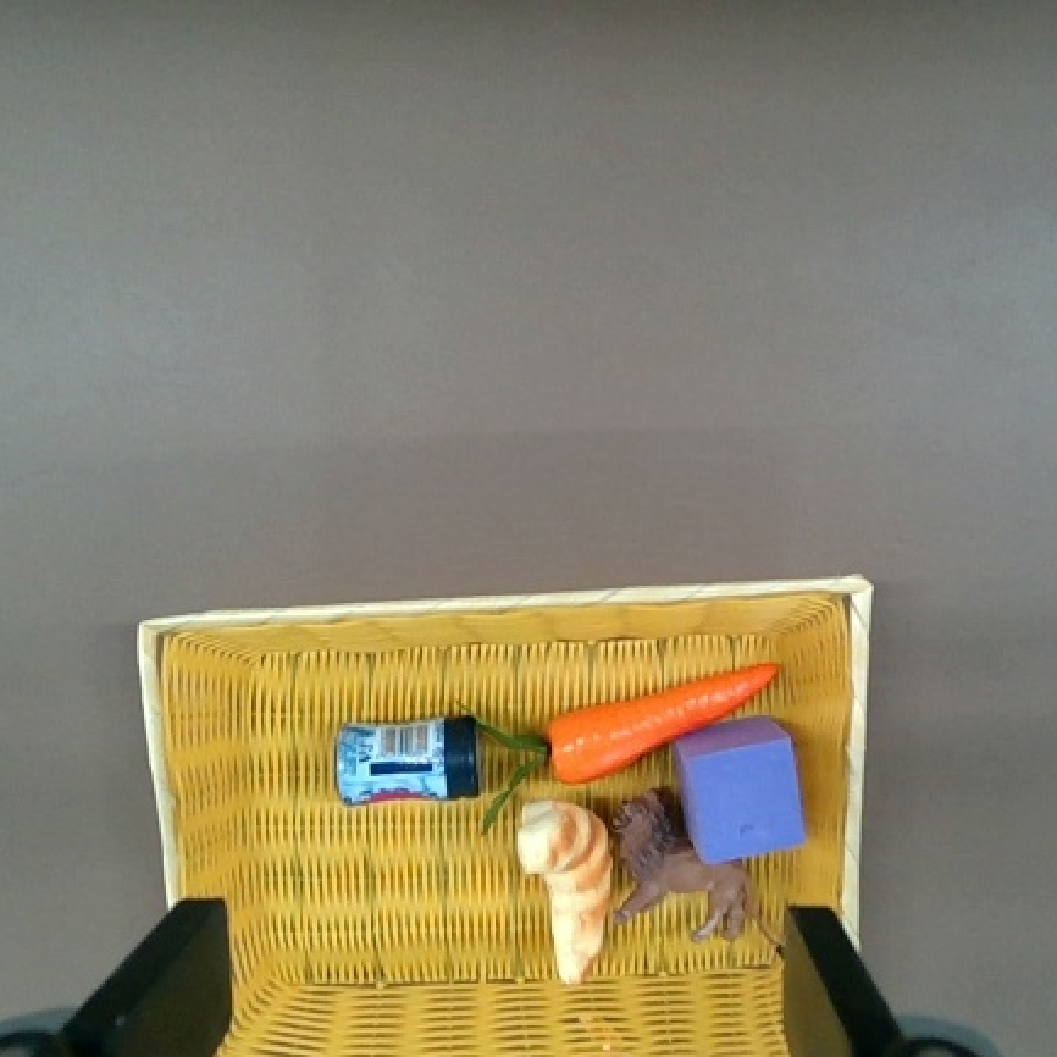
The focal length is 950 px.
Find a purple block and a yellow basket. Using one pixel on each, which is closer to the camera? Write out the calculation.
Purple block: pixel (733, 762), depth ~ 51.4 cm
Yellow basket: pixel (391, 938), depth ~ 58.5 cm
Compare the depths: 51.4 < 58.5
Closer: purple block
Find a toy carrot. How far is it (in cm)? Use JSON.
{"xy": [599, 738], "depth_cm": 53.9}
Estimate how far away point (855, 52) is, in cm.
52.4
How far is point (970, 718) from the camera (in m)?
0.58
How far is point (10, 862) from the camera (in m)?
0.57
